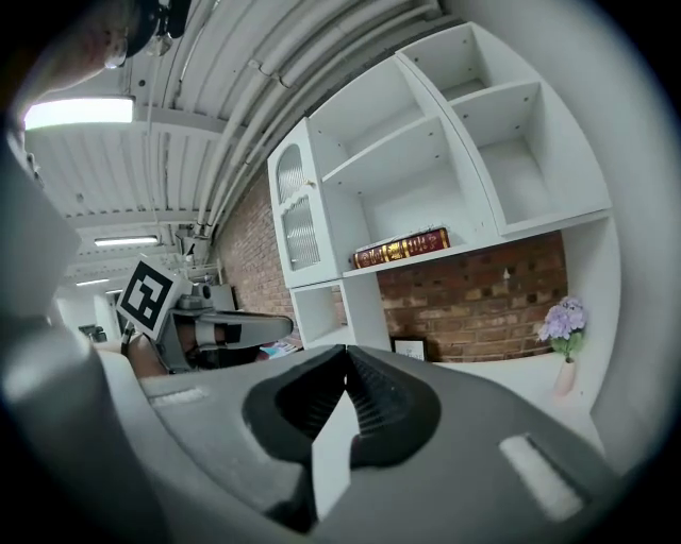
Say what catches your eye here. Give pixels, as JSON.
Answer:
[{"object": "ceiling lamp", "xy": [80, 112]}]

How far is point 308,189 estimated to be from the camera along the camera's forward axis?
1.692 feet

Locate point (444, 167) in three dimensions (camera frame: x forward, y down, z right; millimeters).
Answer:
(464, -364, 358)

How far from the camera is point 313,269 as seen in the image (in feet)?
1.767

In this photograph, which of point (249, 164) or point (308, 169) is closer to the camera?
point (308, 169)

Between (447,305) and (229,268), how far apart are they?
2878mm

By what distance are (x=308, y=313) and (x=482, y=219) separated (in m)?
0.693

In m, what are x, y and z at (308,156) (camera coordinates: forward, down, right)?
(0.502, -0.403, -0.128)

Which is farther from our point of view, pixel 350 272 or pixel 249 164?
pixel 249 164

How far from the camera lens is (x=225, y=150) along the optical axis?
103.2 cm

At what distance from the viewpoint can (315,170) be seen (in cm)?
48.9

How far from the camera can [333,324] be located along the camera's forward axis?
79.2cm

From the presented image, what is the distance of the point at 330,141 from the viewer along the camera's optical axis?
1.958 feet

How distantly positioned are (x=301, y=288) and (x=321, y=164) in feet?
1.554

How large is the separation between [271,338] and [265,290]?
1535mm

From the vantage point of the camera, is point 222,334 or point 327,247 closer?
point 222,334

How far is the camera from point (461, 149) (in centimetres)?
25.3

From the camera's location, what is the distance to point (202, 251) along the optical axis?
3069 mm
